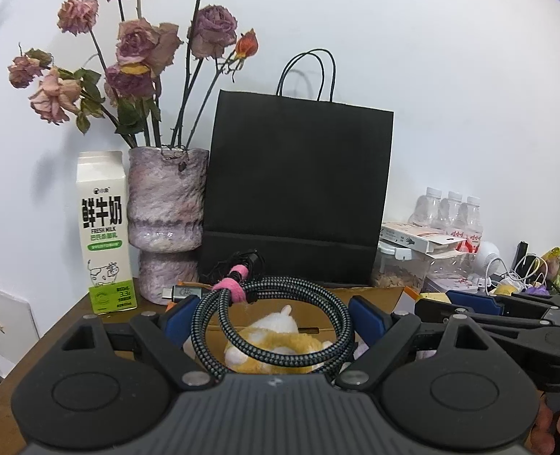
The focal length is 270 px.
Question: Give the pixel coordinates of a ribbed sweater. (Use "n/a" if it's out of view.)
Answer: n/a

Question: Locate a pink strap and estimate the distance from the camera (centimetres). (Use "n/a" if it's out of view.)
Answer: <234, 286>, 16cm

